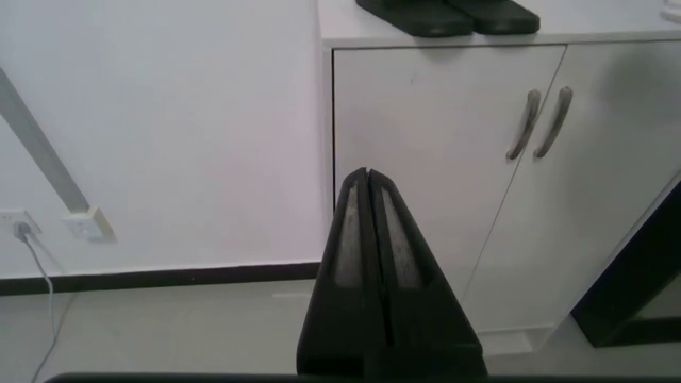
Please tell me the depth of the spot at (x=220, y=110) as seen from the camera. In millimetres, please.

About 664 millimetres

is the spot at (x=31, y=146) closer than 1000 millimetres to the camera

Yes

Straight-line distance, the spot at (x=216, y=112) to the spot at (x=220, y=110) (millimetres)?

About 10 millimetres

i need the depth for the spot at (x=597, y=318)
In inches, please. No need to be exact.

About 33 inches

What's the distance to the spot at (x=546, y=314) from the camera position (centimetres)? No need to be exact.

About 74 centimetres

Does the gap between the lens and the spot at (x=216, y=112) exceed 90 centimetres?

No

